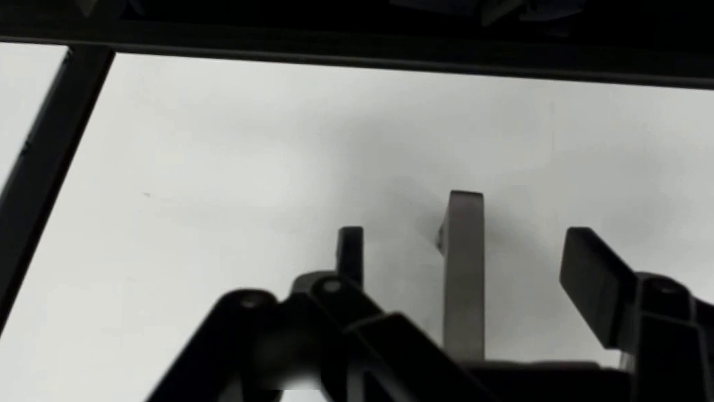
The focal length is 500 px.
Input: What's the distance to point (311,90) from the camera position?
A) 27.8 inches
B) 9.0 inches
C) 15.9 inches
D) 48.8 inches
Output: B
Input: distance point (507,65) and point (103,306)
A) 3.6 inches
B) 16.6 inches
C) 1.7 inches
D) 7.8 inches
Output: D
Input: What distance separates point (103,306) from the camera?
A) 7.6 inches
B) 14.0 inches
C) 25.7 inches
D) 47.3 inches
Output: A
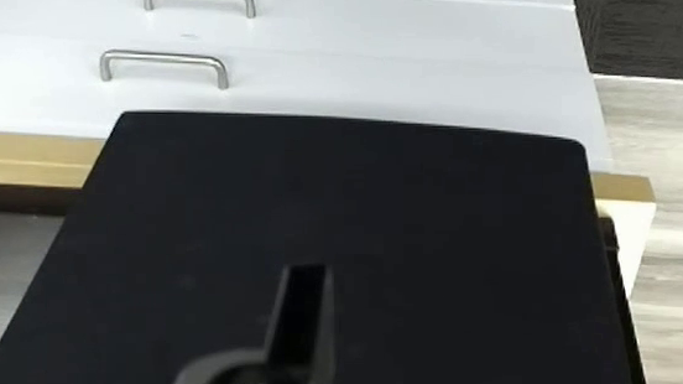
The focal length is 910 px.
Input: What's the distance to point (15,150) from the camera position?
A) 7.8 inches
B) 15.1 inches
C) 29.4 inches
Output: C
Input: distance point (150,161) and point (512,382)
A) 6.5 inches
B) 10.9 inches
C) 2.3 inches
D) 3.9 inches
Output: B
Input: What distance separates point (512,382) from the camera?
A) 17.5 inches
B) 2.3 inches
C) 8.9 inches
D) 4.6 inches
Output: A
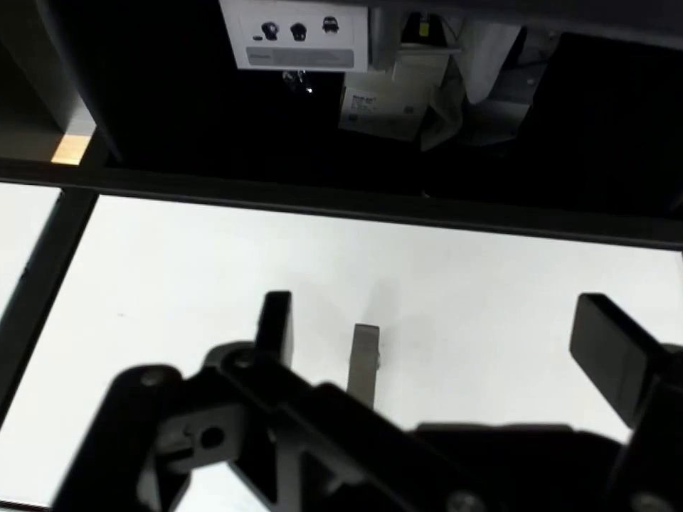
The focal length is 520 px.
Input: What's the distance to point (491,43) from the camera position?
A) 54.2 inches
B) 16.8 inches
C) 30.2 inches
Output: B
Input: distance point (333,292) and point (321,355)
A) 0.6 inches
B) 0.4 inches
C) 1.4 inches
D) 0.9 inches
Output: C
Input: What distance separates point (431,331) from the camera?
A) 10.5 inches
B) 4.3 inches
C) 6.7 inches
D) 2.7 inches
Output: A
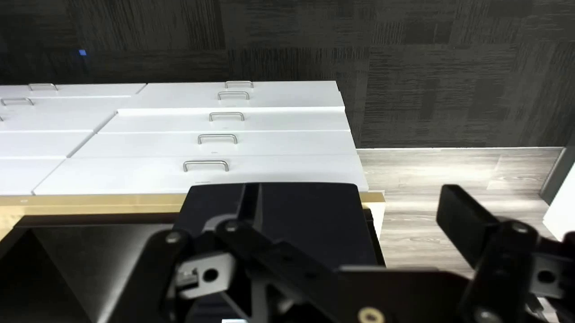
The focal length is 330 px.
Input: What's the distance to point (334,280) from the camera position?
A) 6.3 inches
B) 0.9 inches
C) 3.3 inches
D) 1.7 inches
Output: C
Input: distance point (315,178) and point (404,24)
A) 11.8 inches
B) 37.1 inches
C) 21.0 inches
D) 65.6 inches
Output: B
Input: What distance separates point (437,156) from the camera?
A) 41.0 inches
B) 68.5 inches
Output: B
